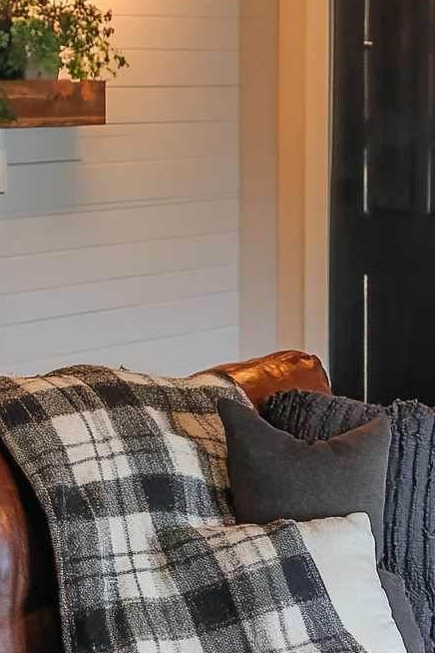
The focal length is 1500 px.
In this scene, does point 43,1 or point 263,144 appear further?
point 263,144

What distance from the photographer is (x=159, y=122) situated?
5188 mm

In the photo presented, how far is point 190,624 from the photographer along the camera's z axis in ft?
8.40

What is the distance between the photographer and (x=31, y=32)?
4.30 meters

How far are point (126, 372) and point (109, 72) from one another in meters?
2.18

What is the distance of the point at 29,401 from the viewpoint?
2728 millimetres

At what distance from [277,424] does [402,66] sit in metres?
2.58

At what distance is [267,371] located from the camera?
10.7 ft

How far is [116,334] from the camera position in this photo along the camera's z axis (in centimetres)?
505

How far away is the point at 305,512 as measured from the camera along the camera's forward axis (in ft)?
8.91

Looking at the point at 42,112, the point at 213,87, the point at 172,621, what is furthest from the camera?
the point at 213,87

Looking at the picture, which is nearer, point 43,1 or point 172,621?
point 172,621

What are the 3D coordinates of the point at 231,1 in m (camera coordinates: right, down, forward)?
(0.05, -1.17, 5.44)

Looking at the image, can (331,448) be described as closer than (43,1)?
Yes

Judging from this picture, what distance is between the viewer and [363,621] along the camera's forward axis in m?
2.60

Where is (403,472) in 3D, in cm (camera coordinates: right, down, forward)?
(36, 28, 287)

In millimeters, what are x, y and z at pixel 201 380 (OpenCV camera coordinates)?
(-33, 110, 3044)

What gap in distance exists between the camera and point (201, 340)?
213 inches

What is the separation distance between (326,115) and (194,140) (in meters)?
0.51

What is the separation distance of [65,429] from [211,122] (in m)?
2.88

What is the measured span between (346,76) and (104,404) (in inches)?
115

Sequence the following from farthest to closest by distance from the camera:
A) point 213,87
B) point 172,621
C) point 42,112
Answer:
point 213,87 → point 42,112 → point 172,621

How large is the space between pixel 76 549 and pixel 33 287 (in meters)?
2.27
